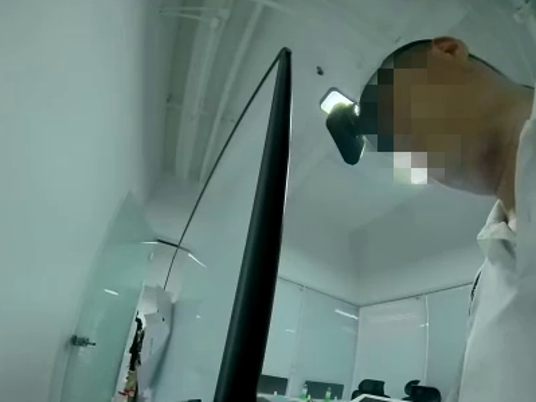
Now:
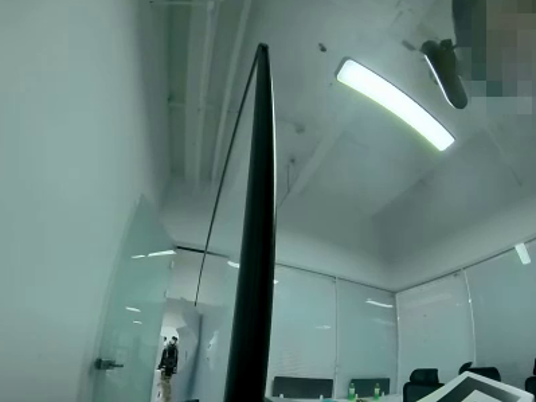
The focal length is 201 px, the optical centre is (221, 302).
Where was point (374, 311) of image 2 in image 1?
[339, 321]
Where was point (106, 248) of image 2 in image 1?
[91, 238]
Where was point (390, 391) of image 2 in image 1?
[342, 397]
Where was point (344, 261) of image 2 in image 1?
[314, 272]
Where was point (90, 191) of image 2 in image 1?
[82, 189]
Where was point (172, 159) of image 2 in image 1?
[165, 155]
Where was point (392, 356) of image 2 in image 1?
[350, 365]
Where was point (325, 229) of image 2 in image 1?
[301, 240]
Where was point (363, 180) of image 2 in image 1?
[343, 199]
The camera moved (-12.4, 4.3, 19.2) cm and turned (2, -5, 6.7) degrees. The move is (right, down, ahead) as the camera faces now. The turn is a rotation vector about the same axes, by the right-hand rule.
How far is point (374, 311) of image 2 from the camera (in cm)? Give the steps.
Match in image 1: (339, 321)
Lens distortion: too large to triangulate
Depth ≈ 232.5 cm
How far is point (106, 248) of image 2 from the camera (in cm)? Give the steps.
Match in image 1: (91, 238)
Lens distortion: too large to triangulate
Depth ≈ 119.8 cm
